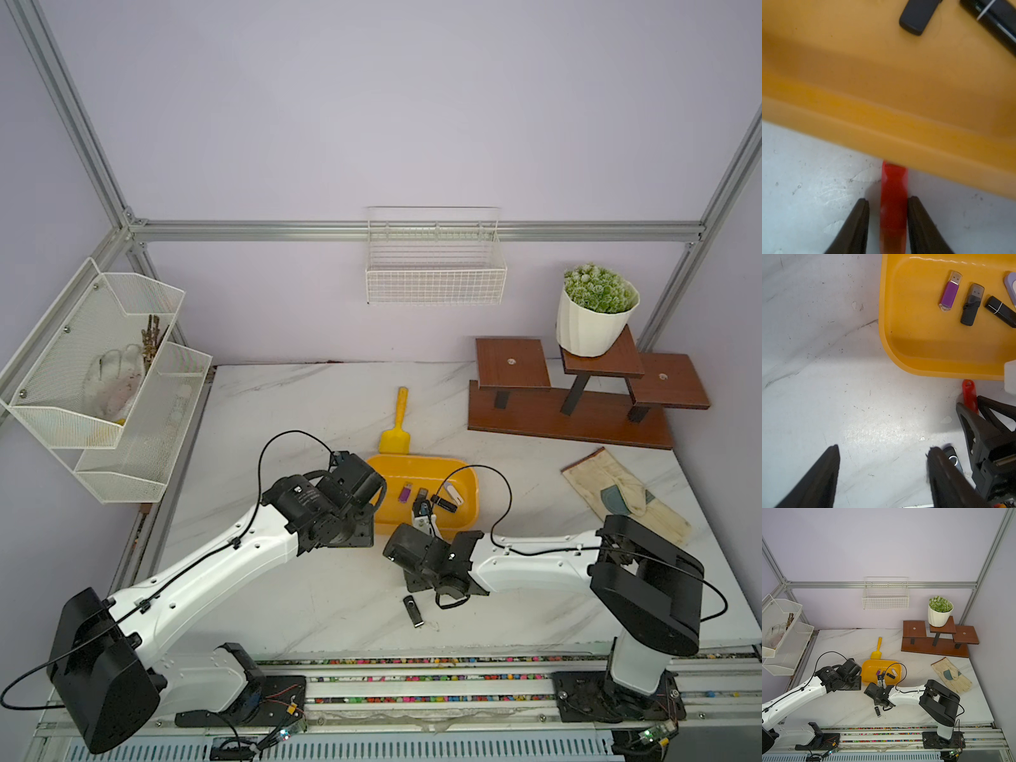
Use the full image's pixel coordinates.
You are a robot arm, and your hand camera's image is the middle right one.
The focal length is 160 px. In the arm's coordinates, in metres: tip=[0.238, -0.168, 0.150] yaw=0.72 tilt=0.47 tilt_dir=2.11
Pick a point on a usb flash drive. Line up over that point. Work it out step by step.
Usb flash drive: at (968, 396)
Going straight down, the gripper lands at: (877, 403)
Offset right in the picture: about 0.135 m
Offset up in the picture: about 0.008 m
Picture right, in the arm's axes = (cos(yaw), sin(yaw)) = (cos(0.72), sin(0.72)) = (0.752, 0.659)
Picture up, in the arm's axes = (-sin(yaw), cos(yaw)) = (-0.659, 0.752)
Move = offset right * picture right + offset up * picture up = 0.135 * (0.752, 0.659) + 0.008 * (-0.659, 0.752) = (0.096, 0.095) m
New position = tip + move = (0.238, -0.168) + (0.096, 0.095) = (0.334, -0.073) m
Distance to move = sqrt(0.096^2 + 0.095^2) = 0.135 m
Lined up before moving (within 0.02 m)? 0.135 >= 0.02, so no
